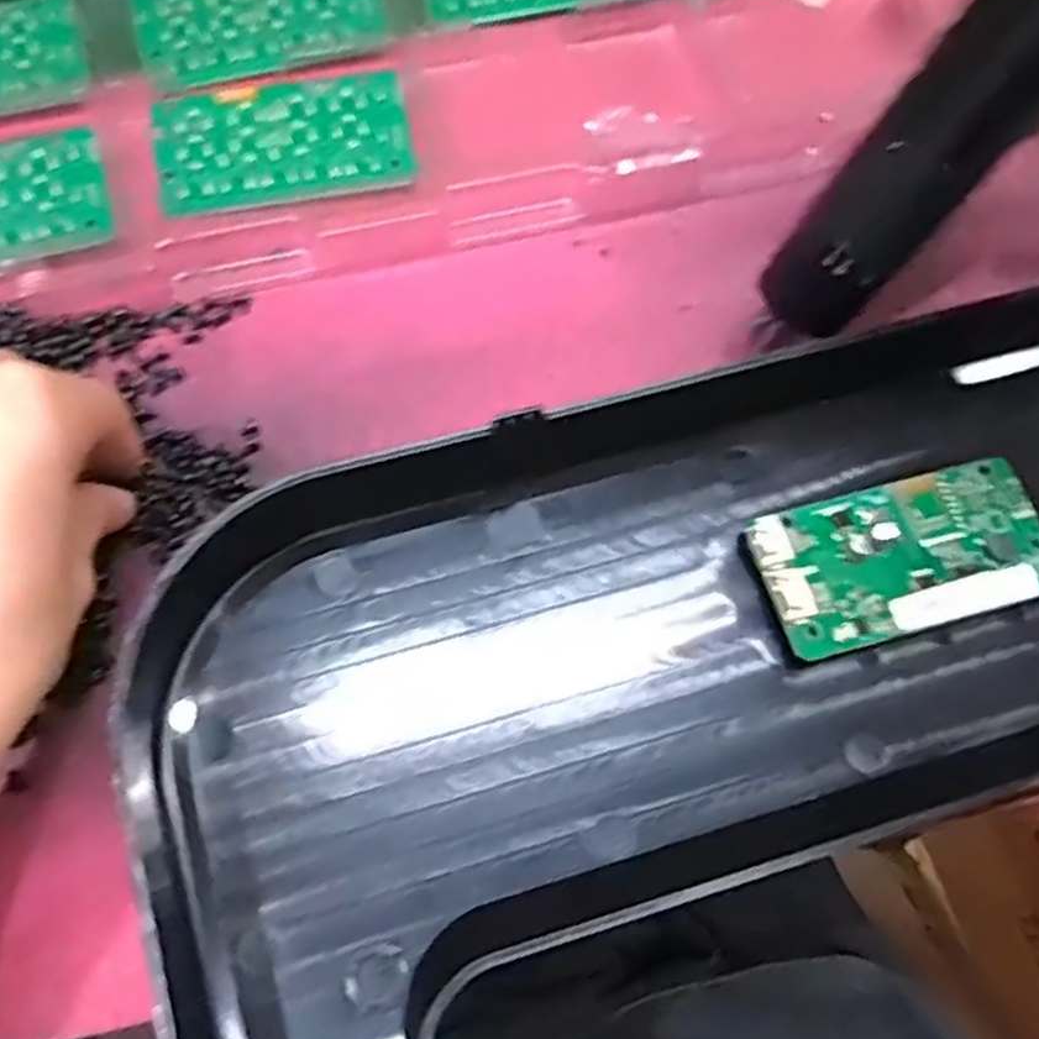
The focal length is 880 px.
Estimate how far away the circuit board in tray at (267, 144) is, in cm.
32.4
